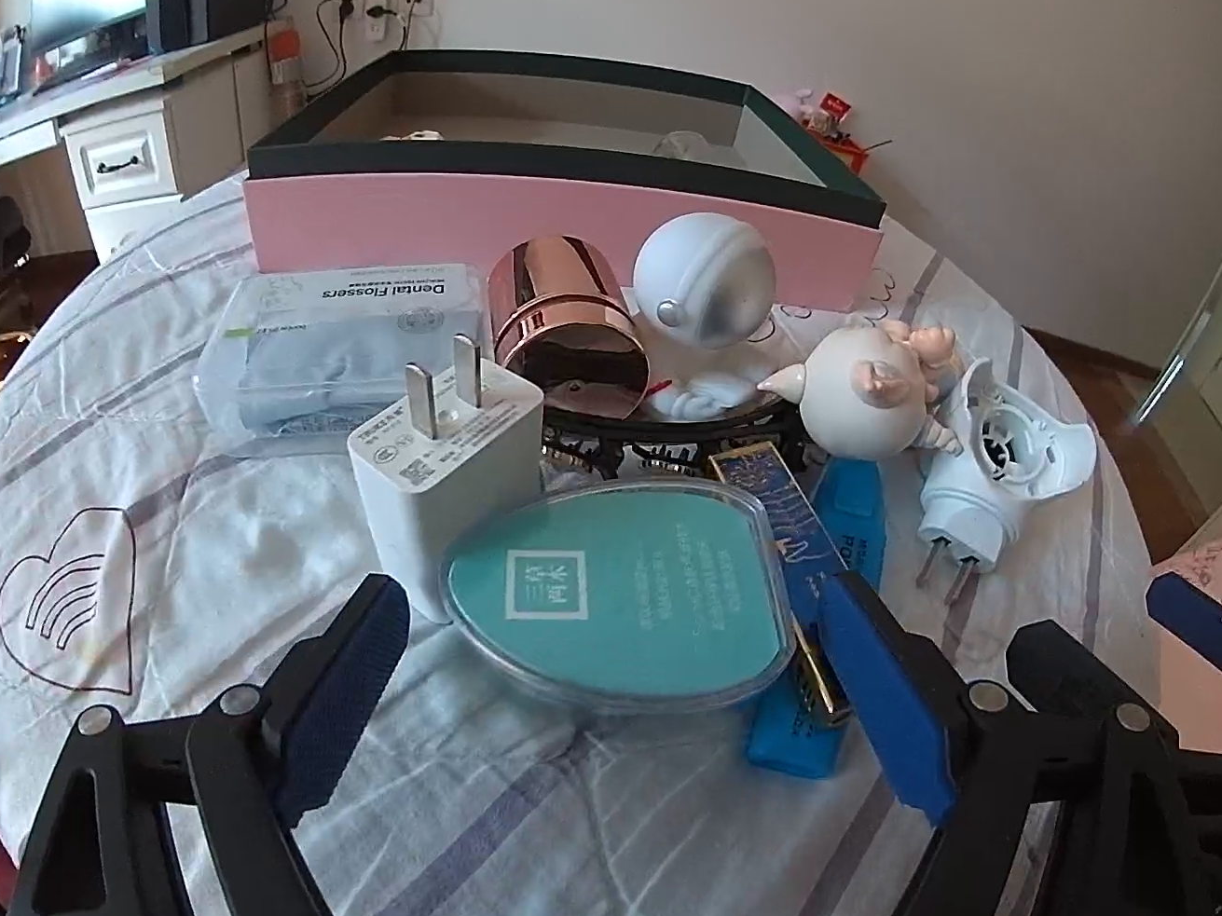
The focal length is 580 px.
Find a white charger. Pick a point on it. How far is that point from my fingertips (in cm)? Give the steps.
Where the fingertips would meet: at (607, 572), depth ≈ 13.1 cm
White charger: at (446, 472), depth ≈ 10.2 cm
Forward = object depth - fingertip depth = 10.2 - 13.1 = -2.9 cm
Right of the fingertips ≈ -2.9 cm
Down from the fingertips ≈ -2.6 cm
Distance = √(forward² + right² + down²) = √((-2.9)² + (-2.9)² + (-2.6)²) = 4.9 cm
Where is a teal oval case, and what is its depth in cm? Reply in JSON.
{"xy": [622, 603], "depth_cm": 10.9}
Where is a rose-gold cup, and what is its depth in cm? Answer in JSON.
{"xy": [565, 323], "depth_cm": 15.6}
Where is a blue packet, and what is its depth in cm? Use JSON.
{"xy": [796, 739], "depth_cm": 10.8}
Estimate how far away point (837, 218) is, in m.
0.228
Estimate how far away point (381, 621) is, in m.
0.093
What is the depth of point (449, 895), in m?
0.080
